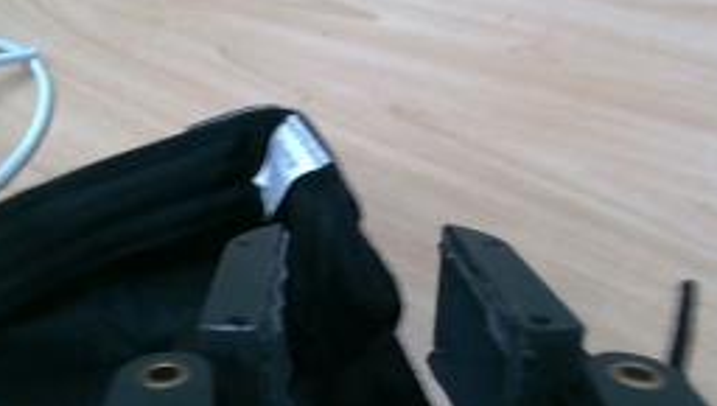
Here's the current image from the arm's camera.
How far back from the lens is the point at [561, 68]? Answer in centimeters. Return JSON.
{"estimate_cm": 26.2}
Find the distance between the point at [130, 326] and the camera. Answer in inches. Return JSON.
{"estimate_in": 7.1}
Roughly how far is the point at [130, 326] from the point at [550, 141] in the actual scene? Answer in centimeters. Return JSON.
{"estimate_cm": 16.4}
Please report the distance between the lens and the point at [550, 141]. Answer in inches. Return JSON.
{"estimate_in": 9.3}
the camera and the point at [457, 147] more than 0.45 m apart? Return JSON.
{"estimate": false}
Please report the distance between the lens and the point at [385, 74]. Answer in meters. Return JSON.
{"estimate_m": 0.266}
